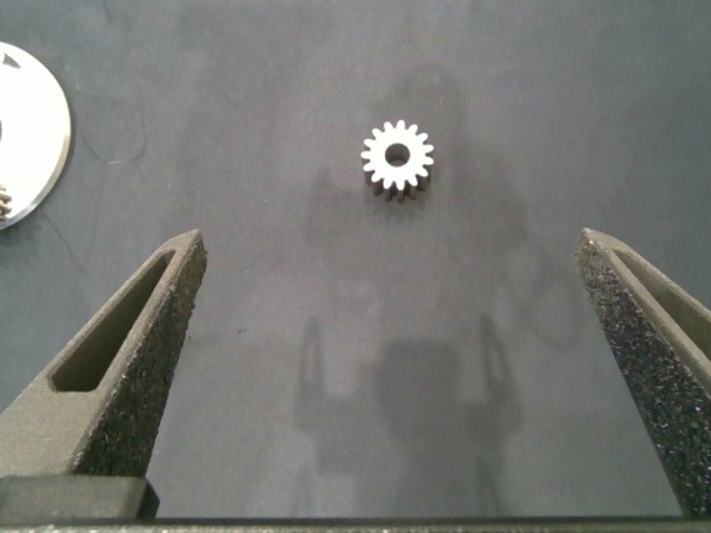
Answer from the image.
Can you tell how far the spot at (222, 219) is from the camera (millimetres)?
Looks like 306 mm.
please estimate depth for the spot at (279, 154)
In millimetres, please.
The camera is 309 mm from the spot at (279, 154).
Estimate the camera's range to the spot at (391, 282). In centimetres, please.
The camera is 29.4 cm from the spot at (391, 282).
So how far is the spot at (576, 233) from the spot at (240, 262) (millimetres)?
Around 206 mm.
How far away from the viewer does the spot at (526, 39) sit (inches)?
Roughly 12.1 in from the viewpoint.
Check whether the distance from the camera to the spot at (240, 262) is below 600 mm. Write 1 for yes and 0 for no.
1
